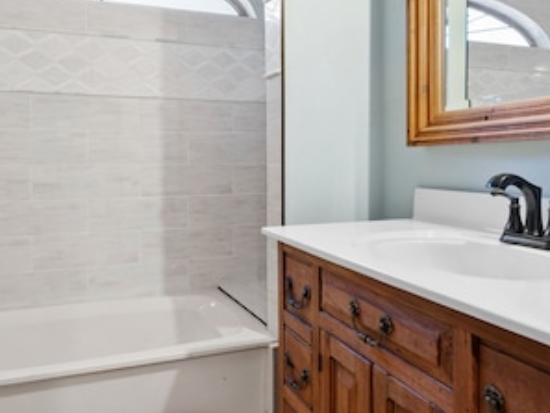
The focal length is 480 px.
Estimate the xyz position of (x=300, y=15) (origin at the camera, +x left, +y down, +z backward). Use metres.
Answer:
(-0.09, -0.69, -1.67)

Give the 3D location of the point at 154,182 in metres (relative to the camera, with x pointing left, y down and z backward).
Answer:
(0.61, -0.13, -2.36)

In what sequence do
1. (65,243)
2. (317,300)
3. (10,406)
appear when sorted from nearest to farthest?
(317,300)
(10,406)
(65,243)

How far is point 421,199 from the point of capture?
165 centimetres

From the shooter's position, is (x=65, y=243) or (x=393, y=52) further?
(x=65, y=243)

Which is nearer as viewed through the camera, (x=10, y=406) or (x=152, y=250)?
(x=10, y=406)

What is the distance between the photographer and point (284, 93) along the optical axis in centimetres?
167

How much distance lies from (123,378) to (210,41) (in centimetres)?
163

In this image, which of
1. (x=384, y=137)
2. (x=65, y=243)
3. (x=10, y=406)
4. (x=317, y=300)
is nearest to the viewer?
(x=317, y=300)

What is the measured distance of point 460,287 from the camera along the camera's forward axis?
82 cm

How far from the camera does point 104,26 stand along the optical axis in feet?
7.14

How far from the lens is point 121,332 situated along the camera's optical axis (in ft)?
7.34

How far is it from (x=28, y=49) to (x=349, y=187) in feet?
5.12

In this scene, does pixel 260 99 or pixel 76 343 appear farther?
pixel 260 99

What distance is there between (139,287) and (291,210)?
3.43 feet

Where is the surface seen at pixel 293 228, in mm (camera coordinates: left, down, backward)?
(-49, 59, -1451)

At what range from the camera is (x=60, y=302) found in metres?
2.22

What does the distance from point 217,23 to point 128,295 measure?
4.75ft

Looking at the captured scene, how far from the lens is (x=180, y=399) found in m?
1.74

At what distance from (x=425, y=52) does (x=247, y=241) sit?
138 cm

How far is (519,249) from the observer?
1.17 meters

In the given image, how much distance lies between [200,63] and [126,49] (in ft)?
1.24

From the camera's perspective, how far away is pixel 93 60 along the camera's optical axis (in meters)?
2.17
